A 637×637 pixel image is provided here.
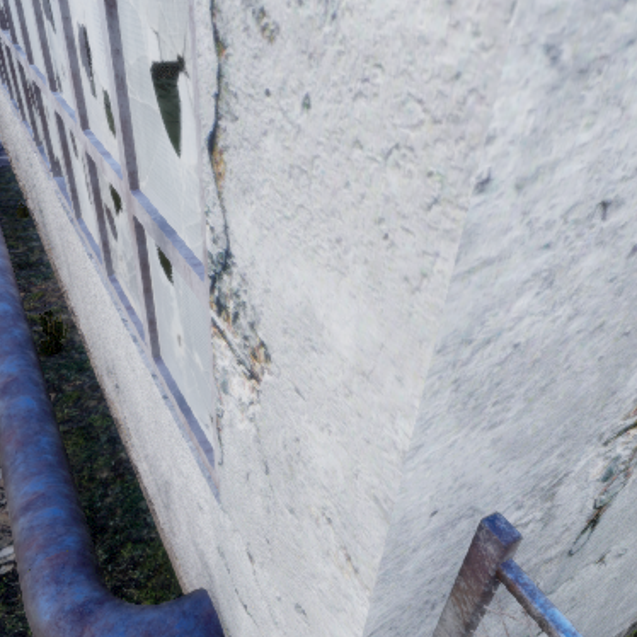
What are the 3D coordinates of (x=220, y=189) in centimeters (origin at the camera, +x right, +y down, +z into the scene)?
(-32, -41, 180)

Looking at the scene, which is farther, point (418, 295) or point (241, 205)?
point (241, 205)

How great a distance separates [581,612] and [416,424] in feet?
9.83

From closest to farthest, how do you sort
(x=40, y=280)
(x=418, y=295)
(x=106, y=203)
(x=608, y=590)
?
(x=418, y=295) < (x=608, y=590) < (x=106, y=203) < (x=40, y=280)

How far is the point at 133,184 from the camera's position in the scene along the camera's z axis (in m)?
3.12

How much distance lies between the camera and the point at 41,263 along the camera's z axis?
10483 mm

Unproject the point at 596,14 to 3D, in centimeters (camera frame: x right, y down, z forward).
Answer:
(39, -43, 82)

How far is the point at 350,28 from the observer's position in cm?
104

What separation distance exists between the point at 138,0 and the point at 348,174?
60.6ft

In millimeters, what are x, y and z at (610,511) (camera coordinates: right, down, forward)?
(1252, 839, 2321)

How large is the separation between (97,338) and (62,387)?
6.02 ft

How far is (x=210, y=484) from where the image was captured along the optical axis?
301 cm

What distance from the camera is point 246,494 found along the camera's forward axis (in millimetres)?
2376

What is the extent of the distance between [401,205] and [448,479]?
28.3 inches

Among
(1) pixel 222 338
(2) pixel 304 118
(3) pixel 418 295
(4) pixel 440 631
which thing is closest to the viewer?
(3) pixel 418 295

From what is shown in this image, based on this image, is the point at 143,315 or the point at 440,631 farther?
the point at 143,315

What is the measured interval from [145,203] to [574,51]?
2535mm

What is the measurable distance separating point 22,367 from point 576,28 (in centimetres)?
634

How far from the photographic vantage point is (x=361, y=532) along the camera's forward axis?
146 centimetres

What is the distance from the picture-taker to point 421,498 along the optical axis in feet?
4.37

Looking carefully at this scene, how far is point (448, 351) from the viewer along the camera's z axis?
3.48 ft

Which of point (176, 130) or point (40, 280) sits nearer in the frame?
point (176, 130)

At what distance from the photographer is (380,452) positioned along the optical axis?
1.28m
